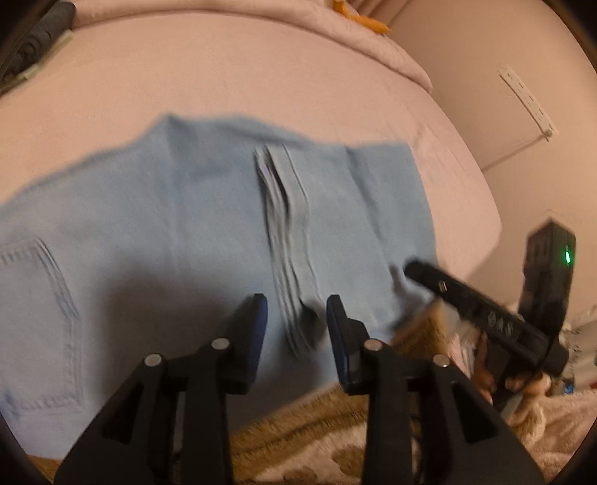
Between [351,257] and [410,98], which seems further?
[410,98]

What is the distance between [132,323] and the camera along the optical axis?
94mm

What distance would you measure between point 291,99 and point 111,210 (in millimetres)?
220

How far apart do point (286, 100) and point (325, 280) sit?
0.200 meters

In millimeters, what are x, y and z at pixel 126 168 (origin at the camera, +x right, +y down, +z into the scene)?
(-105, -46, 105)

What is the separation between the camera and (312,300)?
142 millimetres

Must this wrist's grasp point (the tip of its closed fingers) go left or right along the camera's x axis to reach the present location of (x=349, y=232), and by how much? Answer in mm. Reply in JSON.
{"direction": "right", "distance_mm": 39}

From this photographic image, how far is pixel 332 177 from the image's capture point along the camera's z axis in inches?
7.14

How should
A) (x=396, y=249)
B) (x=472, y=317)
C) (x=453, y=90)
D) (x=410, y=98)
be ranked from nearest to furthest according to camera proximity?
(x=472, y=317)
(x=396, y=249)
(x=410, y=98)
(x=453, y=90)

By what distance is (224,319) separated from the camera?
4.54 inches

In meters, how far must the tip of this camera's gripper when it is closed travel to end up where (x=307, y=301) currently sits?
0.010

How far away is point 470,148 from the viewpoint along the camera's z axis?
862mm

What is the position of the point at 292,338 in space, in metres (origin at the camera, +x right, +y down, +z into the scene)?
(-0.004, 0.058, 0.133)

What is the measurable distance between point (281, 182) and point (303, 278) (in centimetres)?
6.6

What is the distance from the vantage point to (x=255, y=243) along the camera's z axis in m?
0.140

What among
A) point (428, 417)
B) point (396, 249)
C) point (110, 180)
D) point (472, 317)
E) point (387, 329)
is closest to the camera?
point (428, 417)

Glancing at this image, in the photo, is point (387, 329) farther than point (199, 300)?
Yes

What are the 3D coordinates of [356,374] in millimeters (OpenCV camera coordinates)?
(19, 44, 67)

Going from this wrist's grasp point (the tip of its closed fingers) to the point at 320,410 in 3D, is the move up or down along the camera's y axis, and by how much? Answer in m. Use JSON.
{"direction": "down", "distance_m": 0.119}

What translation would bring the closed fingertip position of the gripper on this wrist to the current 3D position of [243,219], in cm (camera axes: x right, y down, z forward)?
(-3.5, -5.0, 1.0)

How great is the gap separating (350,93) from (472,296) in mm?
334

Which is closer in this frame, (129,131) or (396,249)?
(129,131)

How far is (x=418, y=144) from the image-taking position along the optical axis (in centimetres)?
34.3

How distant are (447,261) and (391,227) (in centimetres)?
12.0

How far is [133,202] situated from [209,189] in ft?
0.162

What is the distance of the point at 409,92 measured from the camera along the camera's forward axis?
0.514m

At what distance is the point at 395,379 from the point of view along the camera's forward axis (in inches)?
2.24
